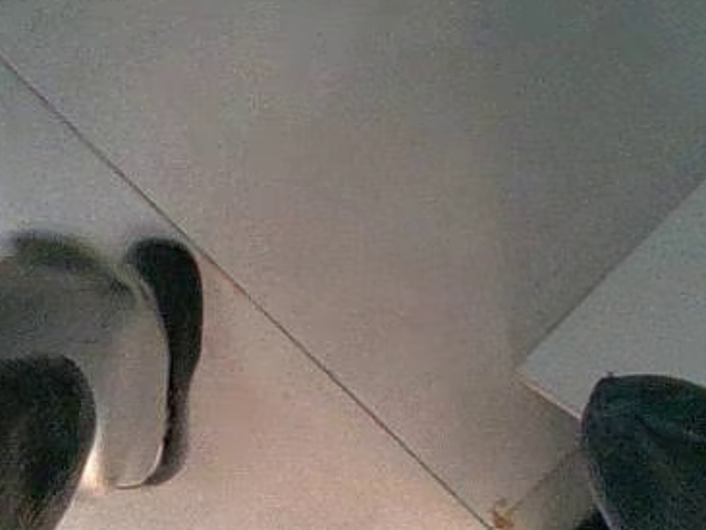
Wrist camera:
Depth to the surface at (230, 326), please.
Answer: Around 0.603 meters.
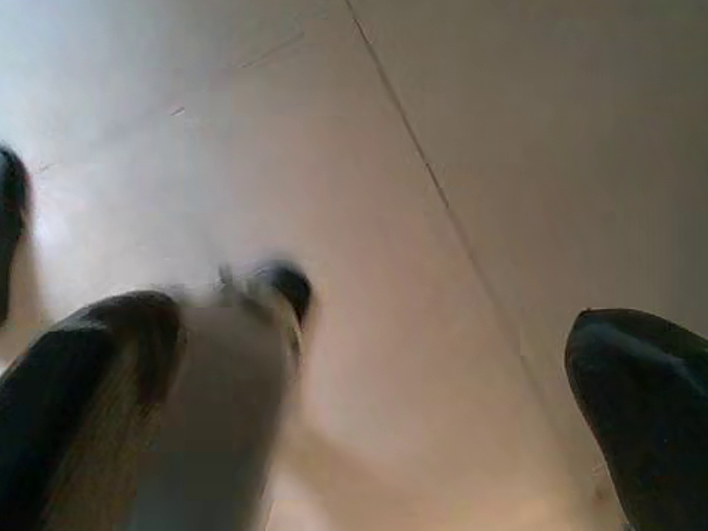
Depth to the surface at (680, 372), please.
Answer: Around 0.073 meters.
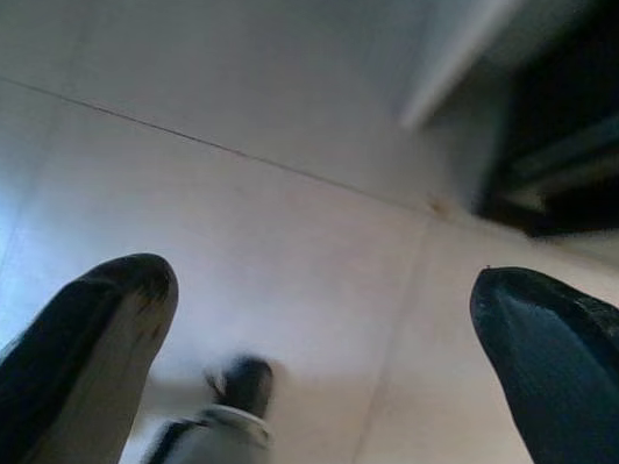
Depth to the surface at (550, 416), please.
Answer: Around 0.078 meters.
